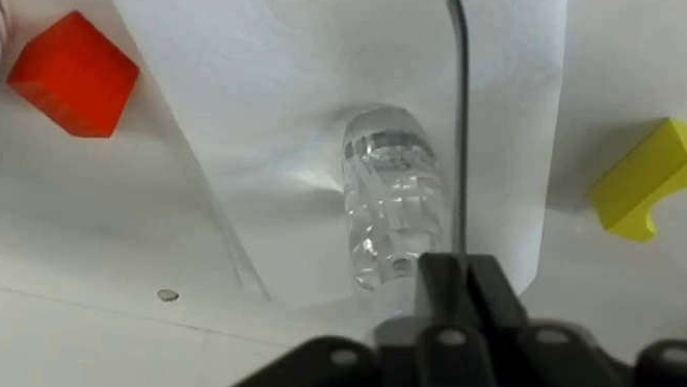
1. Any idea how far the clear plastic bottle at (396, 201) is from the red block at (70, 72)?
Around 6.2 inches, point to point.
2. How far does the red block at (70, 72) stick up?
I'd say 1.5 inches.
